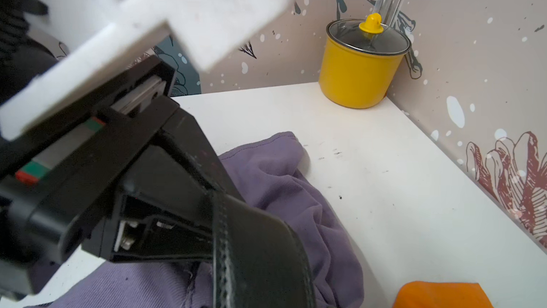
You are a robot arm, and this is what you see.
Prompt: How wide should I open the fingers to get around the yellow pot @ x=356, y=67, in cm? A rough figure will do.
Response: The true width of the yellow pot @ x=356, y=67 is 16 cm.

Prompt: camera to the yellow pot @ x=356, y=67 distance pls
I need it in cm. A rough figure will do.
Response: From the lens, the yellow pot @ x=356, y=67 is about 48 cm away.

